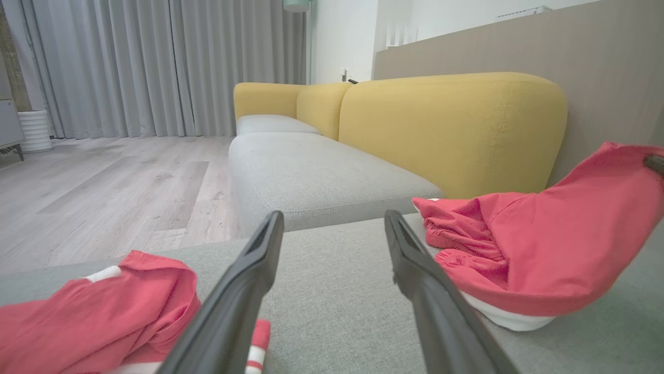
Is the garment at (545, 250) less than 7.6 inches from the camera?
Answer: No
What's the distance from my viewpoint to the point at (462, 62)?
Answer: 43.3 inches
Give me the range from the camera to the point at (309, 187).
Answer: 25.6 inches
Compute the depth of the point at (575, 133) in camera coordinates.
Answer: 28.9 inches
